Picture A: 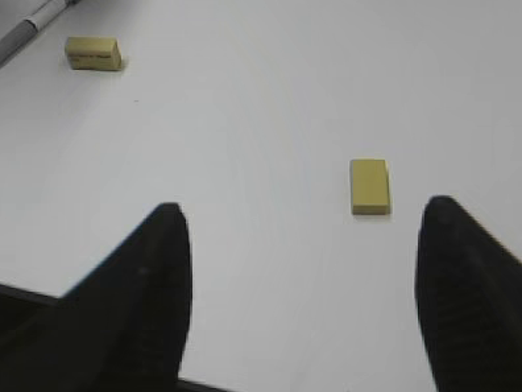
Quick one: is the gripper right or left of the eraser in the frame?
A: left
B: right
A

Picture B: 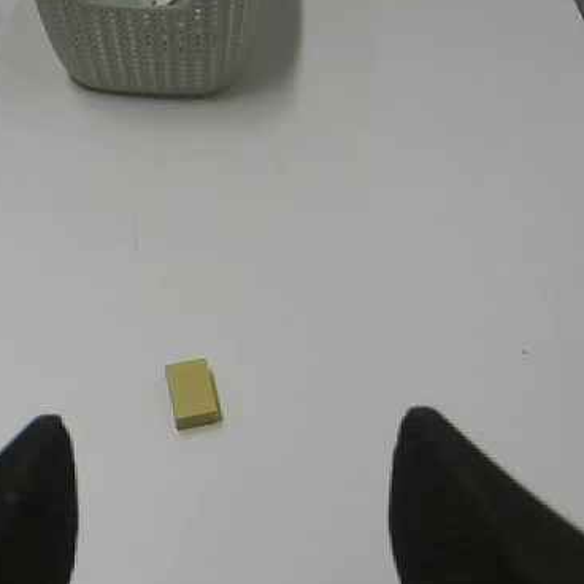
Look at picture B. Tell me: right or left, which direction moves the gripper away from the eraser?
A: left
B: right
B

